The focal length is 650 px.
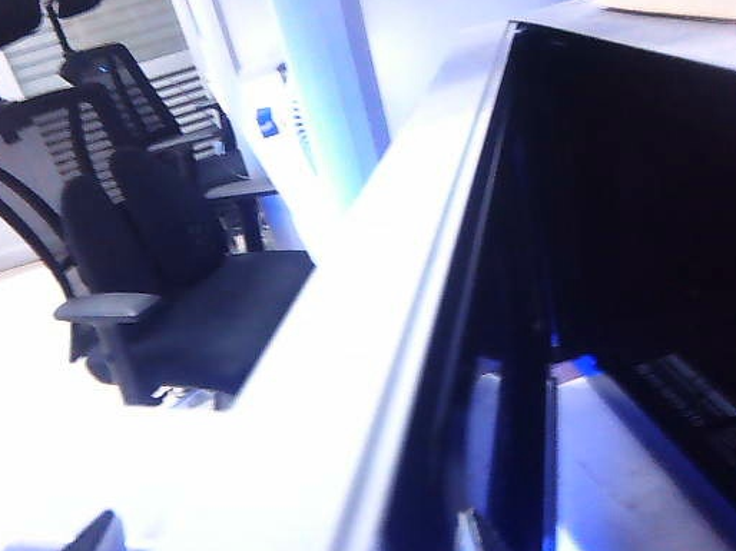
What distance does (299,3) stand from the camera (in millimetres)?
474

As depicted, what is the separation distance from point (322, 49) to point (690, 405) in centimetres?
34.9

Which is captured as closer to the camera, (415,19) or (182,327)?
(415,19)

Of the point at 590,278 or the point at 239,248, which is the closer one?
the point at 590,278

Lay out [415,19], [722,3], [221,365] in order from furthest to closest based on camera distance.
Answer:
1. [221,365]
2. [415,19]
3. [722,3]

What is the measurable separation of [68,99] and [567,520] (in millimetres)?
1522

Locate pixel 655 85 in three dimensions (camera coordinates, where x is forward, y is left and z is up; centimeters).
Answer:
(28.2, -12.3, 8.2)

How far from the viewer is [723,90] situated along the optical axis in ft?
0.785

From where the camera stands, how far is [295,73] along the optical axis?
510 millimetres

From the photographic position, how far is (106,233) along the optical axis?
4.555 feet

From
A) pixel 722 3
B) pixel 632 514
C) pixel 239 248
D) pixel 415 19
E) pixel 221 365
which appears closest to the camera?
pixel 722 3

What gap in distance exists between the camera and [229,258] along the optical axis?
1.611 meters

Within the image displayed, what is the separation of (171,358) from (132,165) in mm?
449

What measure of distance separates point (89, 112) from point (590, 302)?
1.474m

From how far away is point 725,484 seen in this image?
33.7 cm

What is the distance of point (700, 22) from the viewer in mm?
281

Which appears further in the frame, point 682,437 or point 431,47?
point 431,47

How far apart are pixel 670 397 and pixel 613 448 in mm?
50

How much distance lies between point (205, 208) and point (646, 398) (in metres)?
1.319

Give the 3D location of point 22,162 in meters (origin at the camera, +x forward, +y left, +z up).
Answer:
(1.401, 0.751, 0.246)

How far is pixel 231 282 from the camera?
1.489m

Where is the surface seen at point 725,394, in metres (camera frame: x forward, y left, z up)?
(0.387, -0.208, -0.069)

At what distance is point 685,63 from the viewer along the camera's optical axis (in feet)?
0.813
